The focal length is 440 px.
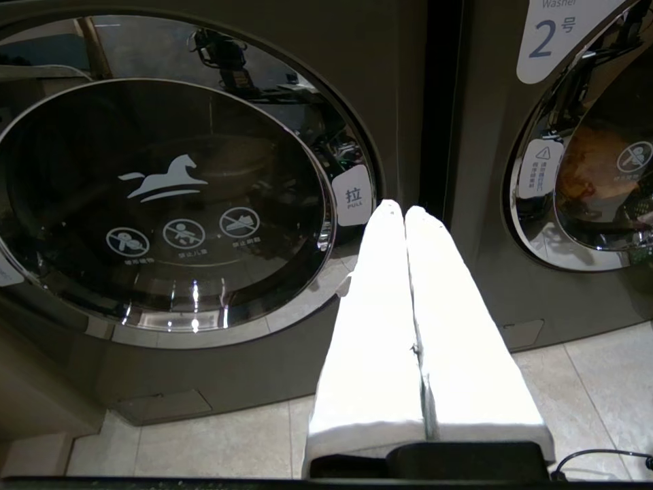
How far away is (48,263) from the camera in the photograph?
2.116 feet

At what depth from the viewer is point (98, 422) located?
104.6 cm

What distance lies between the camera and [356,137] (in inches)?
21.79

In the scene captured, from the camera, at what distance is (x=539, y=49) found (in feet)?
1.61

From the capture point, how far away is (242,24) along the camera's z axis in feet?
1.44

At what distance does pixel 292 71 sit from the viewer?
480 millimetres

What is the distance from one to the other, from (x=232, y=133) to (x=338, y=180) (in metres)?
0.15

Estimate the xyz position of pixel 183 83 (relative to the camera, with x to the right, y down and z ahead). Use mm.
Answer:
(-148, -168, 483)

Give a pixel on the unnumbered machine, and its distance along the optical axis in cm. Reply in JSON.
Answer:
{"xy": [152, 204], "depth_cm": 59.4}

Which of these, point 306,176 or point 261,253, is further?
point 261,253

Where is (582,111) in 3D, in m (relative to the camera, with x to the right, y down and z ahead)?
(0.332, -0.173, 0.562)

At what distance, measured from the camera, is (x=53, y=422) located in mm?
995

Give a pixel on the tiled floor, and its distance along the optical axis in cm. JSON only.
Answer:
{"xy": [607, 381], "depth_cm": 96.1}

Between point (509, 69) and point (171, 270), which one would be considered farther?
point (171, 270)

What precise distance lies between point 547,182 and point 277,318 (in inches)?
18.78

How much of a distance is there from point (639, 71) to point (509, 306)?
48.9 cm

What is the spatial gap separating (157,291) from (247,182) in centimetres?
24.4

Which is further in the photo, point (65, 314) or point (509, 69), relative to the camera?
point (65, 314)

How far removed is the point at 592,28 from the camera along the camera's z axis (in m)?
0.48
